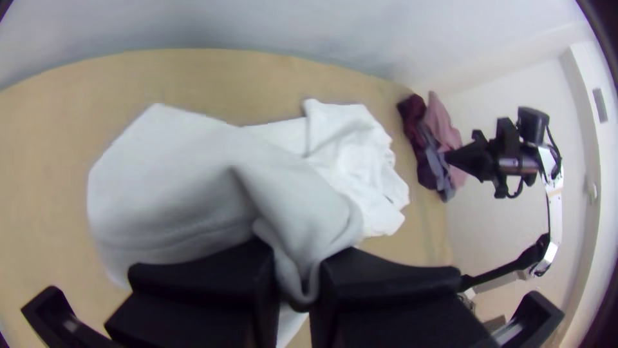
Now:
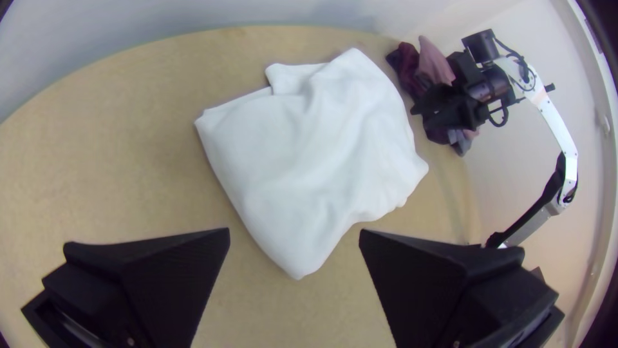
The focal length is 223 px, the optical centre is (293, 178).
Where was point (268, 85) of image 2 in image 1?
[304, 116]
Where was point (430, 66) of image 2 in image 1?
[434, 120]
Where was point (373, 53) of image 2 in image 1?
[387, 100]
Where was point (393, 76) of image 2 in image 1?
[399, 123]
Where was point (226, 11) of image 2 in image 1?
[277, 38]
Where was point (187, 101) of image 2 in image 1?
[239, 113]
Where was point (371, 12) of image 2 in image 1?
[392, 60]
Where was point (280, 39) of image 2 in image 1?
[317, 75]
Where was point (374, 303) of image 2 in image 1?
hidden
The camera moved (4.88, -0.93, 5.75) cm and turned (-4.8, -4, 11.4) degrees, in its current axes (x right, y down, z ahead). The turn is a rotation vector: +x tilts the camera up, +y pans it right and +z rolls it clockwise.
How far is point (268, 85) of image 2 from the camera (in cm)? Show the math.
Match in image 1: (304, 116)
Lens distortion: too large to triangulate
Estimated depth ≈ 27.6 cm
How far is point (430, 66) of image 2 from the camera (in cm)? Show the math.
Match in image 1: (434, 120)
Lens distortion: too large to triangulate
Estimated depth ≈ 39.4 cm
